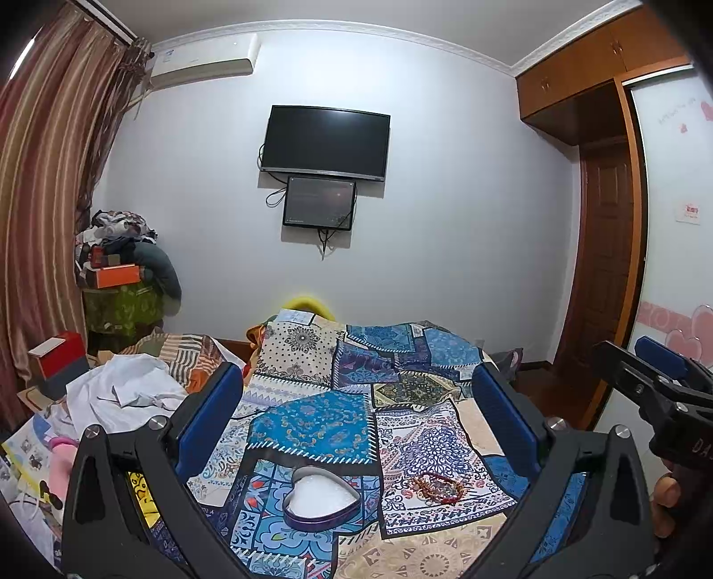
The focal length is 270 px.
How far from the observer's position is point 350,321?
1732 mm

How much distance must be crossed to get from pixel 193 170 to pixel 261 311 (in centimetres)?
104.4

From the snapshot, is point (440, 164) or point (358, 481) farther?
point (440, 164)

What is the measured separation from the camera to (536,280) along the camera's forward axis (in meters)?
1.83

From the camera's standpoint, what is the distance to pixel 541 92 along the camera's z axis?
1.25 m

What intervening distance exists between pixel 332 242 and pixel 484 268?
3.434 feet

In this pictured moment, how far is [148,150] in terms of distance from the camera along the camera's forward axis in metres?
1.34

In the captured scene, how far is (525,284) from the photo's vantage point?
1829 millimetres

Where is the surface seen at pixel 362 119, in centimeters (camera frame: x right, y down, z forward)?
(2.7, -101.3, 143.4)

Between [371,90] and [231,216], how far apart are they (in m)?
1.22

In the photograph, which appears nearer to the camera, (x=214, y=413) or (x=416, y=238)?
(x=214, y=413)

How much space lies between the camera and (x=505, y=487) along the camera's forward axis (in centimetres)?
26.3

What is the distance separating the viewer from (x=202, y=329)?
1626 mm

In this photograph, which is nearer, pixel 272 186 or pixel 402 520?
pixel 402 520

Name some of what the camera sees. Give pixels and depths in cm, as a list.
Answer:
- heart-shaped tin [321, 499]: 27.4 cm

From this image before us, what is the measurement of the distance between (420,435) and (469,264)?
152.6cm

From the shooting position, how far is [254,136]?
1.44m

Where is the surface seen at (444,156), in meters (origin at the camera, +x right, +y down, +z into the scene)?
(0.569, -0.854, 1.588)
